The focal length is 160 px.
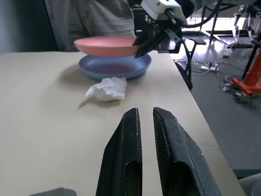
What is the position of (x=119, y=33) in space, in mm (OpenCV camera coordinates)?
(-57, -333, 815)

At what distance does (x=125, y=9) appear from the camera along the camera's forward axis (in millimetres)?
803

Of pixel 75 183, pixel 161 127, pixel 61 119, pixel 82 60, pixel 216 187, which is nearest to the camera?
pixel 216 187

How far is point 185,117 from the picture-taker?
0.270 meters

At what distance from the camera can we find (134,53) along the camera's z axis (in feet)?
1.108

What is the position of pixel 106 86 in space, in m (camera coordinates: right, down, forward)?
(-0.043, -0.023, 0.287)

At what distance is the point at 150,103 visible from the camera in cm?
30.6

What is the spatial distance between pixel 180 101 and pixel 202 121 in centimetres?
6.1

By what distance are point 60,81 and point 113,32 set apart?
1.671 ft

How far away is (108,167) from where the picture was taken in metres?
0.061

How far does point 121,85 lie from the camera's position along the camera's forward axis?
1.005 ft

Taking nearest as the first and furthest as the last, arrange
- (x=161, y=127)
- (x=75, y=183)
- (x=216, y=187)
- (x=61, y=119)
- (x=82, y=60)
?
1. (x=216, y=187)
2. (x=161, y=127)
3. (x=75, y=183)
4. (x=61, y=119)
5. (x=82, y=60)

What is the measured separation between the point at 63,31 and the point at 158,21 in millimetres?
684

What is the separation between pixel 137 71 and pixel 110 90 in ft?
0.339

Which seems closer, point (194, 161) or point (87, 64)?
point (194, 161)

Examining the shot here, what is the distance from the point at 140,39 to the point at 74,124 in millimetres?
216

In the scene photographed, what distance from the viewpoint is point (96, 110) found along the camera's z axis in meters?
0.293

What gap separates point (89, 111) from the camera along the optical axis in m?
0.291

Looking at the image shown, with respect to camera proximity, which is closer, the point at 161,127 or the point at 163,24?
the point at 161,127

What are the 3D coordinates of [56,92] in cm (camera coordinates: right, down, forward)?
(-16.4, -1.5, 35.2)

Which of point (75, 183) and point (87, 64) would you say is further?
point (87, 64)

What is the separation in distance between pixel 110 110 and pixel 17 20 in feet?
3.052

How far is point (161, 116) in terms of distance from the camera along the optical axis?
0.082 metres
